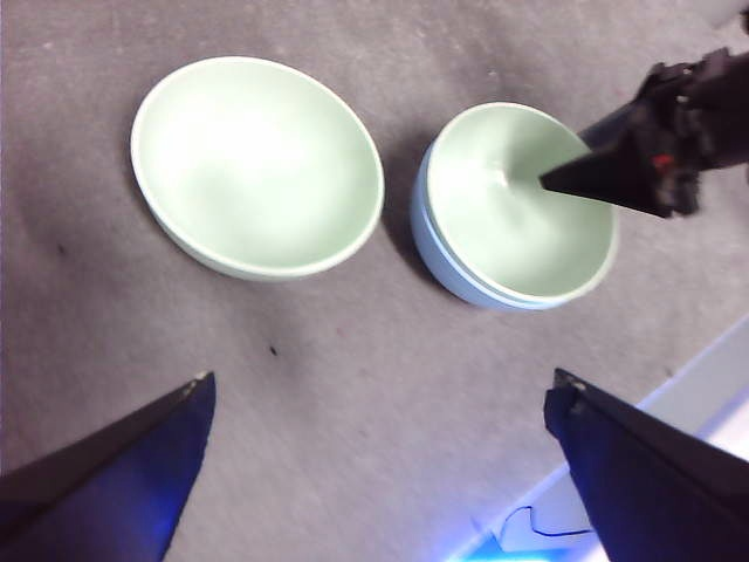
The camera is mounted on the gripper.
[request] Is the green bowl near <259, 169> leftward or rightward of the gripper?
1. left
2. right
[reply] 1
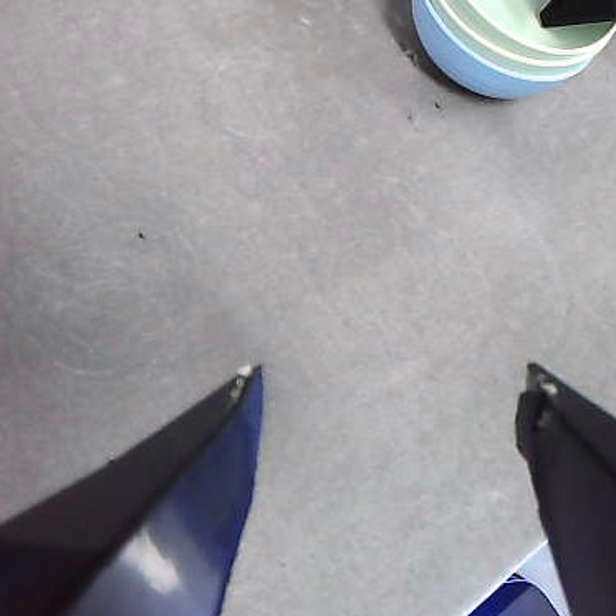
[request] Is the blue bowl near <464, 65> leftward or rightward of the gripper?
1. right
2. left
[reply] 1
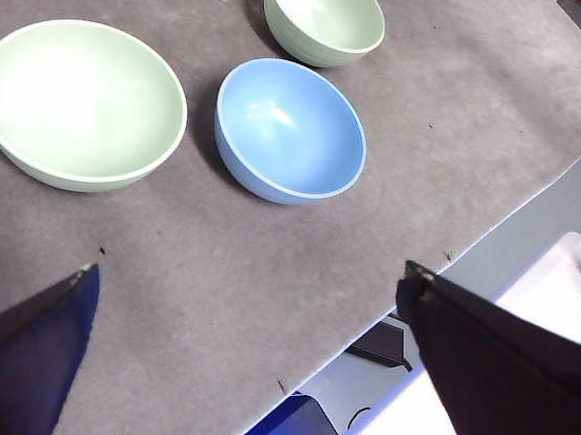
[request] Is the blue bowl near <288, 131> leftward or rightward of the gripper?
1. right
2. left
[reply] 1
